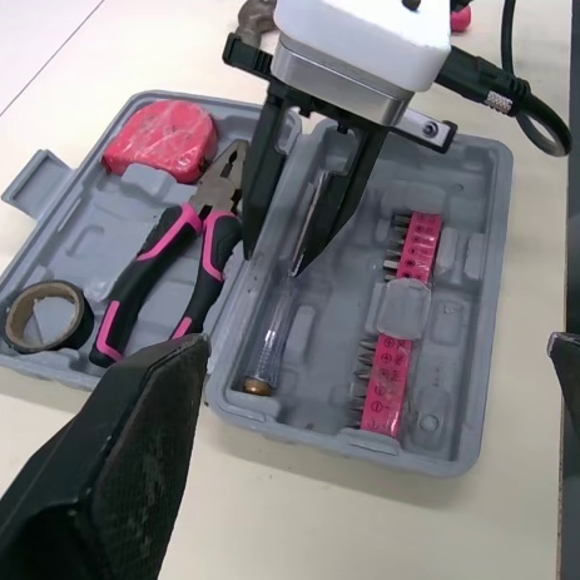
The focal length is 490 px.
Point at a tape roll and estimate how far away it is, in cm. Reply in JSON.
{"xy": [77, 332], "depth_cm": 23.8}
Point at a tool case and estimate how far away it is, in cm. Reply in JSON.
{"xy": [93, 213], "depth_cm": 28.5}
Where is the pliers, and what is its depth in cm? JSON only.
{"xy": [207, 213], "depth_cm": 27.9}
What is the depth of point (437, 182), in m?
0.290
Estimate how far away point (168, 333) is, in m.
0.241
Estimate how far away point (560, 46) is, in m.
0.369
